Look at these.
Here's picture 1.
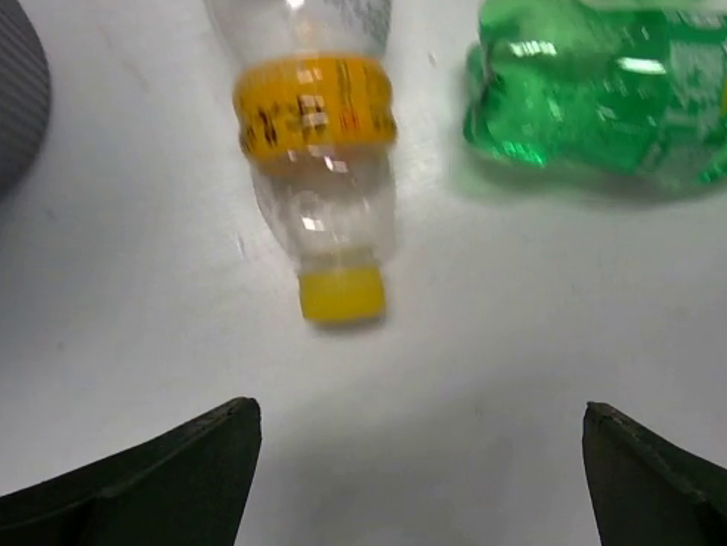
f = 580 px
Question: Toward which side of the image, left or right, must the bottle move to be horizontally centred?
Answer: left

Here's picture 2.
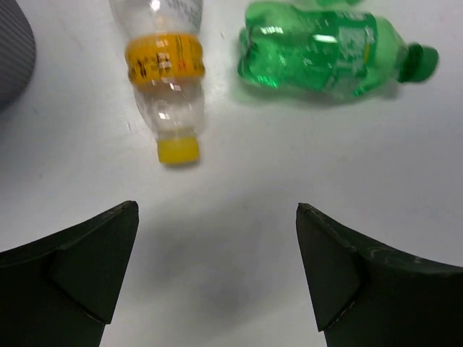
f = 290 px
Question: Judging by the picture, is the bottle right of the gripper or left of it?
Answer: right

